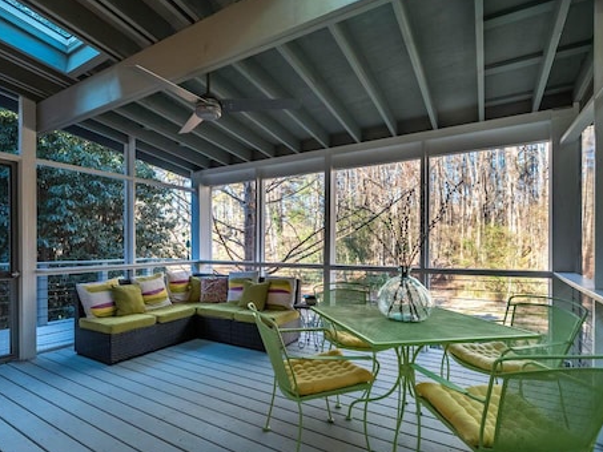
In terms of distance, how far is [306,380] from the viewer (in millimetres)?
2192

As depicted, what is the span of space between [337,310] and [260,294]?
198cm

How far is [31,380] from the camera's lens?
3.12 m

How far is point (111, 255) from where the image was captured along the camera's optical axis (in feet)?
16.1

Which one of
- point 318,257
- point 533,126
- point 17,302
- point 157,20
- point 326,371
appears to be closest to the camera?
point 326,371

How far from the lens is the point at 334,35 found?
9.52 feet

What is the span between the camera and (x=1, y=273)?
11.8 feet

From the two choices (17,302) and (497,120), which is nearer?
(17,302)

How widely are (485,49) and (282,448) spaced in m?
3.67

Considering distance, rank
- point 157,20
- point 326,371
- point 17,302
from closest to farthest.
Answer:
1. point 326,371
2. point 157,20
3. point 17,302

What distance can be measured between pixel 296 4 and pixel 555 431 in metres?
2.68

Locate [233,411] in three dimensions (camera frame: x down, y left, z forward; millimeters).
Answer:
(1459, 542, 2707)

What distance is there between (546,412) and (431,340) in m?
0.60

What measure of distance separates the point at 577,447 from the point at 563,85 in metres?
3.85

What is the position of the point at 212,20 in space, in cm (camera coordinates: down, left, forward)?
(-158, 71, 280)

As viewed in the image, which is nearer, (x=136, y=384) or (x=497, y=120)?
(x=136, y=384)

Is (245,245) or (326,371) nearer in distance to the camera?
(326,371)

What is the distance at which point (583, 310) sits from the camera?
2.89m

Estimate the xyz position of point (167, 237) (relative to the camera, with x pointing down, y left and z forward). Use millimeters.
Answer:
(202, 2350, 5996)

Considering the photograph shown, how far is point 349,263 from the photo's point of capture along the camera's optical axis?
528cm

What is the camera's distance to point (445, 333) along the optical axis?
2.24 meters

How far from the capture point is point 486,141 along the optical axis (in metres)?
4.61

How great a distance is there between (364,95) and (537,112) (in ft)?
6.09
